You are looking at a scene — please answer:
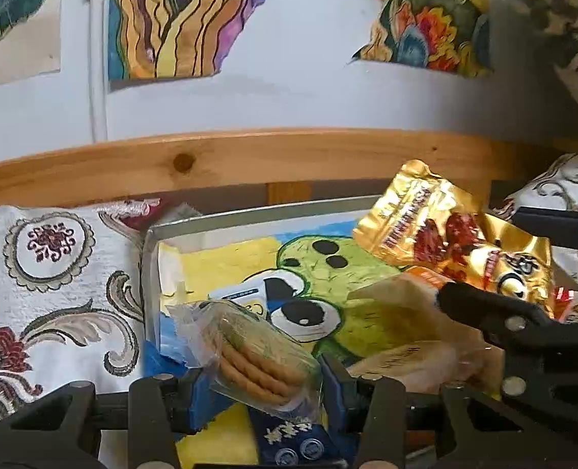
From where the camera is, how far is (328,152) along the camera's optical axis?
0.389 meters

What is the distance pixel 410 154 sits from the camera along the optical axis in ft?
1.354

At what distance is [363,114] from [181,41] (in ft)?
0.767

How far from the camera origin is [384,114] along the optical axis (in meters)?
0.462

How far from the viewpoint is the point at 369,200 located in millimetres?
395

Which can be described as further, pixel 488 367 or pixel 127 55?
pixel 127 55

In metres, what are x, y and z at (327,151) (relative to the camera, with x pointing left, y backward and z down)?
(-0.040, -0.388, -0.086)

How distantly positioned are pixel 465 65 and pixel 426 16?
92 millimetres

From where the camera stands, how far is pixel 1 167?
0.970 feet

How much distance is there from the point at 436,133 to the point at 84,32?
41.6cm

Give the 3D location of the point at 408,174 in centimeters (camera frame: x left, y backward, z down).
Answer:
(-6.0, -18.2, -3.1)

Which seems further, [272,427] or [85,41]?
[85,41]

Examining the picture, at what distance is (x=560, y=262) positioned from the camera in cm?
31.7

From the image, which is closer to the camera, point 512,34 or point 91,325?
point 91,325

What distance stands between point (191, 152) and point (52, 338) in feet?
0.738

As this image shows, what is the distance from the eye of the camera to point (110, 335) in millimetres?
198

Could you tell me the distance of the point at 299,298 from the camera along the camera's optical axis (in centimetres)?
29.9

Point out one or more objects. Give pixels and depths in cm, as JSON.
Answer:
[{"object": "wooden rail", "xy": [212, 159], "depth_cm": 35.8}, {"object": "grey metal tray", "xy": [212, 225], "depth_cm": 34.5}]
